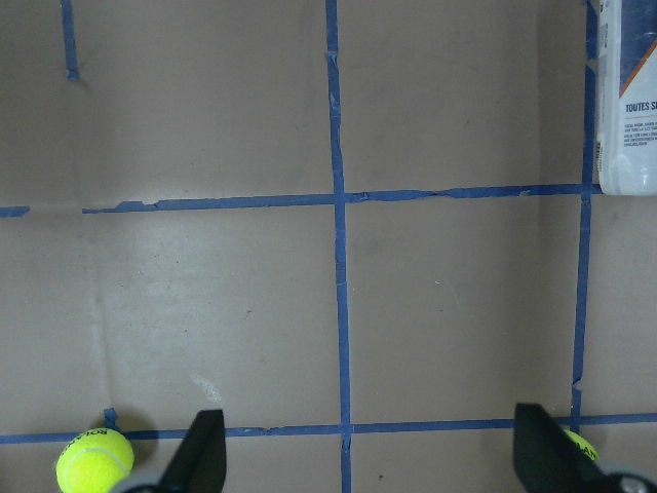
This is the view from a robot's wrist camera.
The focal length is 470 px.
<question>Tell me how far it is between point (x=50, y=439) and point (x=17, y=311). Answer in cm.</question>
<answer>Looks like 13.9 centimeters.</answer>
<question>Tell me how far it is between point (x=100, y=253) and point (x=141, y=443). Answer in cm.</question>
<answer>Looks like 20.3 centimeters.</answer>
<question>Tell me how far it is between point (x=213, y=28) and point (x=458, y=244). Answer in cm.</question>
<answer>Looks like 30.6 centimeters.</answer>
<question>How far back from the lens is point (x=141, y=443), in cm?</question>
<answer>Looks like 49.4 centimeters.</answer>
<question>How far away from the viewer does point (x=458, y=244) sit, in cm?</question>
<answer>Roughly 46.1 centimeters from the viewpoint.</answer>
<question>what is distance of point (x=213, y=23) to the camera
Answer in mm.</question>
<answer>It's about 431 millimeters away.</answer>
